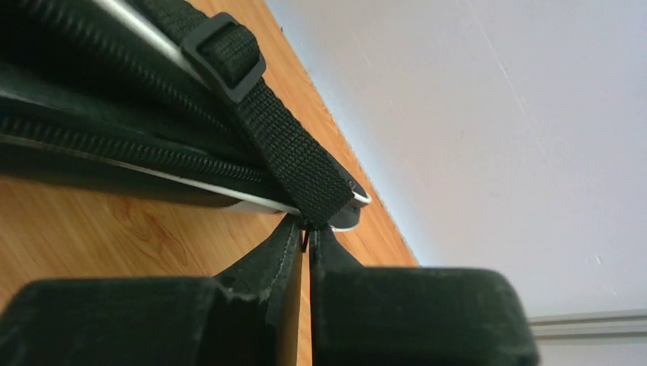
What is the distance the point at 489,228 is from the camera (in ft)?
1.639

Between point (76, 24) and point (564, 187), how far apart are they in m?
0.522

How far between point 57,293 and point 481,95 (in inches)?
18.97

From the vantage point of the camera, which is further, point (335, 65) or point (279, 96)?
point (335, 65)

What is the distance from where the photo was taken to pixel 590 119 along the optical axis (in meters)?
0.387

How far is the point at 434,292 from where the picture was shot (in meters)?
0.033

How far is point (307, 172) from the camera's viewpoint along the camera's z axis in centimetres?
11.2

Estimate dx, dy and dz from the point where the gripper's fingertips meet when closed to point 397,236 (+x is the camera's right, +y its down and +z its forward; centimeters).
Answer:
(13.4, 7.4, 39.4)

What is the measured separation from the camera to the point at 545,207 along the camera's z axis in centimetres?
45.0

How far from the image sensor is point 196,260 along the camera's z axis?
28.5cm

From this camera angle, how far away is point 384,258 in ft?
1.620

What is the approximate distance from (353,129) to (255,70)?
1.471 ft

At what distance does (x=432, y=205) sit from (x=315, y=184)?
0.453 meters

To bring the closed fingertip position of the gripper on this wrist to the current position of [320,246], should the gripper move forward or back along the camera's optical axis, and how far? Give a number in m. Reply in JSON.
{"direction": "back", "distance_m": 0.049}

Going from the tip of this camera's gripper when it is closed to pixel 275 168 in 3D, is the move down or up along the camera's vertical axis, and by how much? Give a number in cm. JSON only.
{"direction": "up", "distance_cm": 2.2}

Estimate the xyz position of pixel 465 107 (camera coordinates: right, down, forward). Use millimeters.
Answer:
(199, -102, 447)

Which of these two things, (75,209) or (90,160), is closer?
(90,160)

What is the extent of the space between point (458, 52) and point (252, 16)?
0.288 metres

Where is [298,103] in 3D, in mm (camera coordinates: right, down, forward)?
(-31, -112, 473)

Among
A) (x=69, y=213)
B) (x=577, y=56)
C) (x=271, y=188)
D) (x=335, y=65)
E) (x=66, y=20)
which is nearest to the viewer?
(x=66, y=20)

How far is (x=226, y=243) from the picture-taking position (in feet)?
1.022

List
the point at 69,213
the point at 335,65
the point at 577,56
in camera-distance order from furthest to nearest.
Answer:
the point at 335,65 → the point at 577,56 → the point at 69,213

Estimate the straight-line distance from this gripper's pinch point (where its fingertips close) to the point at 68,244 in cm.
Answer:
18.5

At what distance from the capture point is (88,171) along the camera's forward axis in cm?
8.9

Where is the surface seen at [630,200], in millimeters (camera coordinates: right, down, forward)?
(385, 24, 402)

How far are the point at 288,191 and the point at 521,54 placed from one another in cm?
41.2

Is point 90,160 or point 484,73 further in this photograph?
point 484,73
